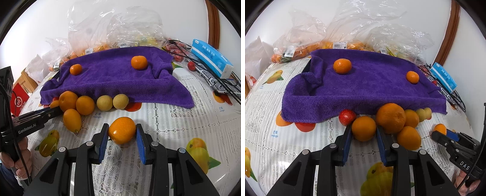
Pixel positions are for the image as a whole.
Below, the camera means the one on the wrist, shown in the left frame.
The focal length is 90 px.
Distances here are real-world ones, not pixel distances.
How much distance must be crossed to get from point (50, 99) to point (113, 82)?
18.2 cm

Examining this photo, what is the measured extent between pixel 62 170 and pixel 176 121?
148 millimetres

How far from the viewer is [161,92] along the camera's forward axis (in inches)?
5.33

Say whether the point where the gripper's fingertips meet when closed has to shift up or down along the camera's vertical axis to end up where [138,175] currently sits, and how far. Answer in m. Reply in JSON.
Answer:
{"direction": "down", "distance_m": 0.049}

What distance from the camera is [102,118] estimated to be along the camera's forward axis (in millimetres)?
149

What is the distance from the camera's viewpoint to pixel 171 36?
335 mm

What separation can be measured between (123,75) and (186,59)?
0.21 m

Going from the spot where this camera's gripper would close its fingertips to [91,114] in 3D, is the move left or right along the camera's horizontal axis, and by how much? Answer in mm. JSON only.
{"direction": "left", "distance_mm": 56}

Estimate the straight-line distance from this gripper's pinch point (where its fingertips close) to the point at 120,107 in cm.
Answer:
3.3

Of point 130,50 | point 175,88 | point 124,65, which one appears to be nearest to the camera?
point 175,88

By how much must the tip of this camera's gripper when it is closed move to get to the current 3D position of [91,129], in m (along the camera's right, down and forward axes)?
(-0.051, 0.007, 0.009)

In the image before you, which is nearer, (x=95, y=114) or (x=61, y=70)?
(x=95, y=114)

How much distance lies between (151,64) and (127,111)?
139 millimetres

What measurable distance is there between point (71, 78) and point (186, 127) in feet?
1.07

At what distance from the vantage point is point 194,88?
0.503 feet

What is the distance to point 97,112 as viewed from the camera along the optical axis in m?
0.16

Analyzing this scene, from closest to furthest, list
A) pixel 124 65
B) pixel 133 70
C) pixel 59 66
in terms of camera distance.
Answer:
pixel 133 70, pixel 124 65, pixel 59 66

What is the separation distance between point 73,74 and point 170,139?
12.08 inches

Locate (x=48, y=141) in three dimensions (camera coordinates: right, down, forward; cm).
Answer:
(-14.7, 7.7, 13.0)

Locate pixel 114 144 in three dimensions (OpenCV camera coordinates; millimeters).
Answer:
(-11, 56, 117)

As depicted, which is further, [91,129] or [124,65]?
[124,65]

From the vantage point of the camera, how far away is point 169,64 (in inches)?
5.75

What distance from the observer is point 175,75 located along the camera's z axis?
0.624 ft

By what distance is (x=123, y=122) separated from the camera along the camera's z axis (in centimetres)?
10.5

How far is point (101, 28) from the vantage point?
26.0cm

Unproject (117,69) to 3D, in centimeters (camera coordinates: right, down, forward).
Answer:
(-1.2, -8.7, 23.7)
